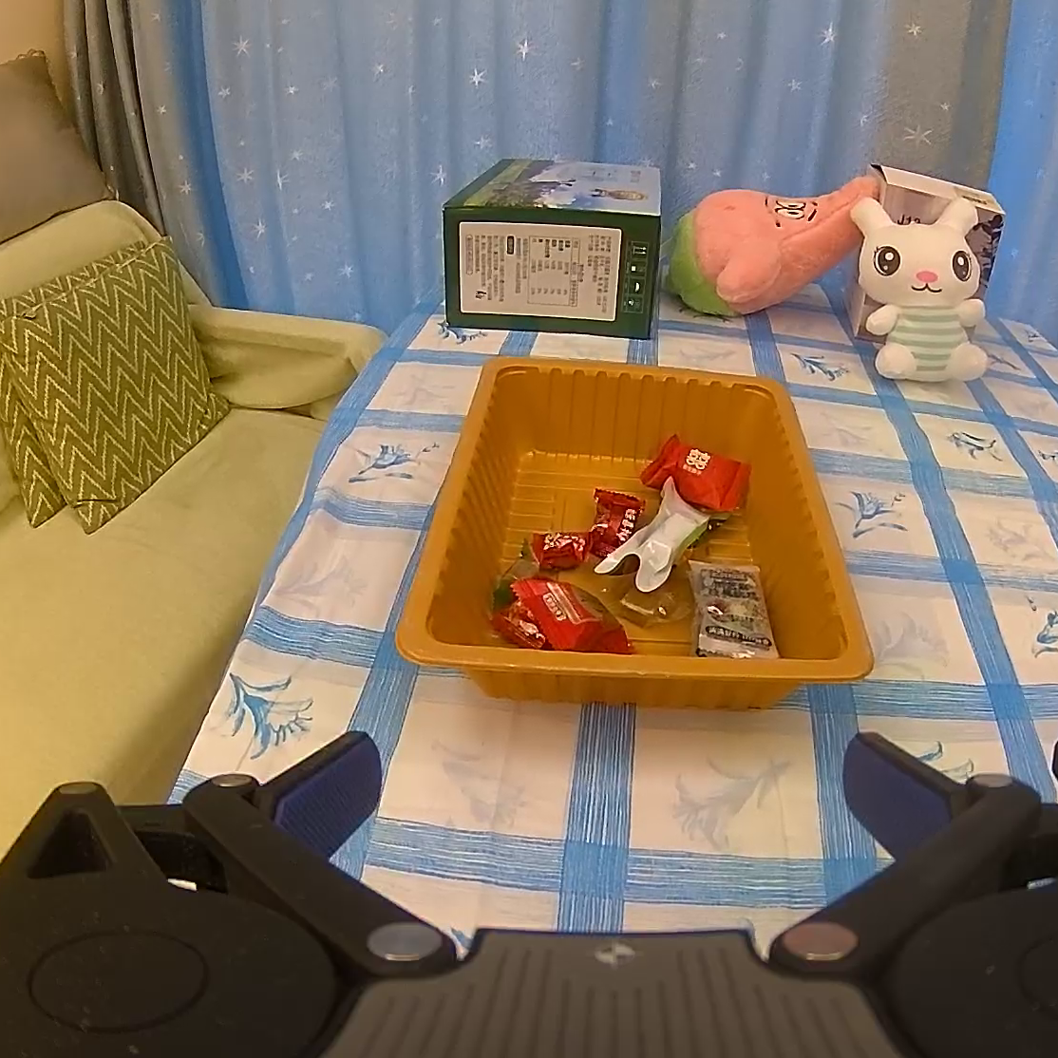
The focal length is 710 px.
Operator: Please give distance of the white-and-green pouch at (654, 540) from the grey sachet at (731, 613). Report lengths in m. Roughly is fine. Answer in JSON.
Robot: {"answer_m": 0.07}
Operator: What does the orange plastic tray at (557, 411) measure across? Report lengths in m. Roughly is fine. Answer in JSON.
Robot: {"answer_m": 0.22}
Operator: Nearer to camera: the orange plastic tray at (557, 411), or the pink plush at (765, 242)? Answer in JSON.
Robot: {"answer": "orange plastic tray"}
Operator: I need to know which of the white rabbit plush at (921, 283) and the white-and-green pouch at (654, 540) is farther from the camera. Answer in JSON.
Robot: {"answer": "white rabbit plush"}
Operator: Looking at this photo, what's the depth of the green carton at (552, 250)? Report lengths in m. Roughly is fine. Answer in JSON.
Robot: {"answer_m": 0.61}
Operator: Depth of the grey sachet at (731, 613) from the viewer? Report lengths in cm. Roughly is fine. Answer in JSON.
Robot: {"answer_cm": 38}
